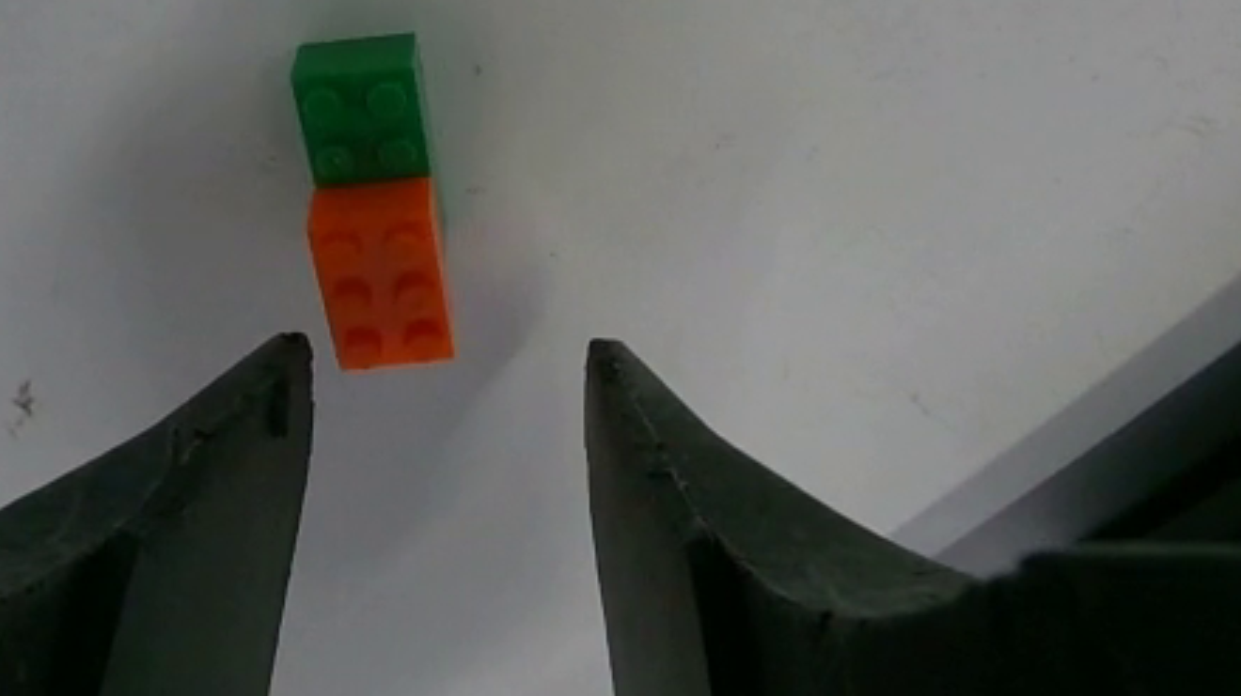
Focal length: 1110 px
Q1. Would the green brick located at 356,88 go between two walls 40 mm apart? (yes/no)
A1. yes

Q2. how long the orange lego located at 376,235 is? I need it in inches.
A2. That's around 1.0 in.

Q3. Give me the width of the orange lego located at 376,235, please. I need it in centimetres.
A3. The orange lego located at 376,235: about 1.6 cm.

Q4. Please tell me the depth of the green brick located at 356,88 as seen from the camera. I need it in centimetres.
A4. 13.7 cm from the camera.

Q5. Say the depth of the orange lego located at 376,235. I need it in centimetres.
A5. That's 14.0 cm.

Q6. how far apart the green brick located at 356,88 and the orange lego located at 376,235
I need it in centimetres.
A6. My estimate is 1.8 cm.

